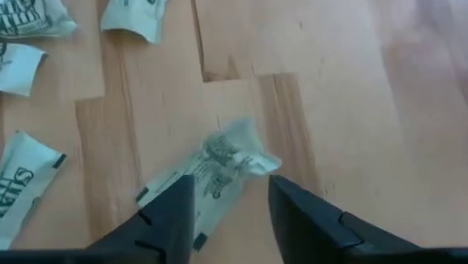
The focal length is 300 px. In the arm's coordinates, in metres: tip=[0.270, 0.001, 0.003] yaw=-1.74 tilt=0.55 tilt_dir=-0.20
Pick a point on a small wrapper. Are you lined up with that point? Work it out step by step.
Small wrapper: pixel (26, 14)
Going straight down, the gripper lands at: (234, 191)
Offset right in the picture ≈ -0.087 m
Offset up in the picture ≈ 0.071 m
Picture right, in the arm's axes = (cos(yaw), sin(yaw)) = (cos(-1.74), sin(-1.74)) = (-0.168, -0.986)
Picture up, in the arm's axes = (-sin(yaw), cos(yaw)) = (0.986, -0.168)
Move = offset right × picture right + offset up × picture up = -0.087 × (-0.168, -0.986) + 0.071 × (0.986, -0.168) = (0.085, 0.074) m
Target = tip + move = (0.270, 0.001) + (0.085, 0.074) = (0.355, 0.075) m
Length of the move = √(0.085² + 0.074²) = 0.113 m
Lined up (within 0.02 m)? 0.113 ≥ 0.02, so no
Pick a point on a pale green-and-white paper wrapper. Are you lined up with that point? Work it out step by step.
Pale green-and-white paper wrapper: pixel (31, 164)
Going straight down, the gripper lands at: (234, 191)
Offset right in the picture ≈ -0.082 m
Offset up in the picture ≈ 0.009 m
Picture right, in the arm's axes = (cos(yaw), sin(yaw)) = (cos(-1.74), sin(-1.74)) = (-0.168, -0.986)
Picture up, in the arm's axes = (-sin(yaw), cos(yaw)) = (0.986, -0.168)
Move = offset right × picture right + offset up × picture up = -0.082 × (-0.168, -0.986) + 0.009 × (0.986, -0.168) = (0.023, 0.079) m
Target = tip + move = (0.270, 0.001) + (0.023, 0.079) = (0.293, 0.080) m
Length of the move = √(0.023² + 0.079²) = 0.082 m
Lined up (within 0.02 m)? 0.082 ≥ 0.02, so no
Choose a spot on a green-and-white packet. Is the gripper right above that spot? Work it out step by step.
Green-and-white packet: pixel (135, 8)
Going straight down, the gripper lands at: (234, 191)
Offset right in the picture ≈ -0.044 m
Offset up in the picture ≈ 0.077 m
Picture right, in the arm's axes = (cos(yaw), sin(yaw)) = (cos(-1.74), sin(-1.74)) = (-0.168, -0.986)
Picture up, in the arm's axes = (-sin(yaw), cos(yaw)) = (0.986, -0.168)
Move = offset right × picture right + offset up × picture up = -0.044 × (-0.168, -0.986) + 0.077 × (0.986, -0.168) = (0.083, 0.030) m
Target = tip + move = (0.270, 0.001) + (0.083, 0.030) = (0.353, 0.031) m
Length of the move = √(0.083² + 0.030²) = 0.088 m
Lined up (within 0.02 m)? 0.088 ≥ 0.02, so no
